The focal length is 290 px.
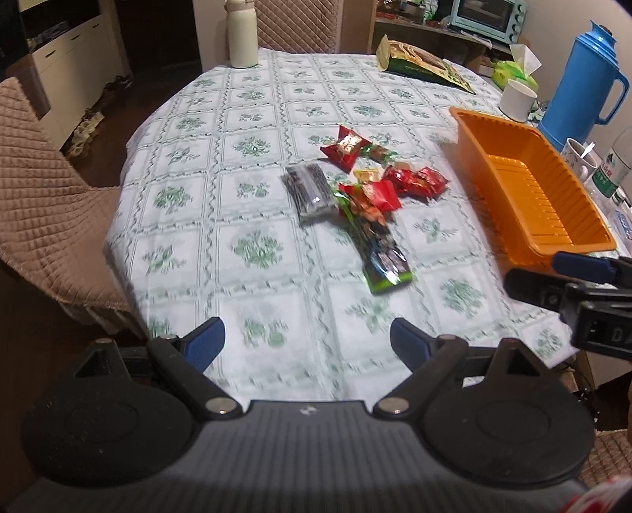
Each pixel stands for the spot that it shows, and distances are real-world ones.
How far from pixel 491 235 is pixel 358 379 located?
243 mm

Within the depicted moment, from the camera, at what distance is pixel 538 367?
0.06m

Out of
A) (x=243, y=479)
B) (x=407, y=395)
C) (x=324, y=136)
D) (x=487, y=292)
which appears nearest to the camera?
(x=243, y=479)

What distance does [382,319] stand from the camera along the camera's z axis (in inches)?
10.03

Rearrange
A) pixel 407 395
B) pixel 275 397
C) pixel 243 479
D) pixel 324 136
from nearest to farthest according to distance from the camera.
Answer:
pixel 243 479, pixel 407 395, pixel 275 397, pixel 324 136

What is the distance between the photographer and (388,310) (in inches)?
10.21

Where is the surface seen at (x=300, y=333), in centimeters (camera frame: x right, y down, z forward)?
(-0.6, 7.2, 24.6)

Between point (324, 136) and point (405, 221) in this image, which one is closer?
point (405, 221)

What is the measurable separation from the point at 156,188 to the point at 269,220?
0.17 m

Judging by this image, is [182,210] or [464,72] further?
[464,72]

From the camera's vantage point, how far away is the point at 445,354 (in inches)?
3.17

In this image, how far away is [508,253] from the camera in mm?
298

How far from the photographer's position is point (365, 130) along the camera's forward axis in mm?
423

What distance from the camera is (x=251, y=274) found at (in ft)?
0.91

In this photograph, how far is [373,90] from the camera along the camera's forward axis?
20.13 inches

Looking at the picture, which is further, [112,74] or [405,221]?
[112,74]

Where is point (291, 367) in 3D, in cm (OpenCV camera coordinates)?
(-1.3, 9.8, 22.9)

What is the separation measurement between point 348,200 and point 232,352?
0.18 metres

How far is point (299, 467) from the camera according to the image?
0.140ft

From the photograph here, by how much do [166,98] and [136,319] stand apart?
2.31 meters

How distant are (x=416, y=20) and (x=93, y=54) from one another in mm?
2572

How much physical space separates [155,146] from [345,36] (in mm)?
1273

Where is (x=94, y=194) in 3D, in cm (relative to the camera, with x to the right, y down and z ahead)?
(-71.3, -18.5, 78.6)
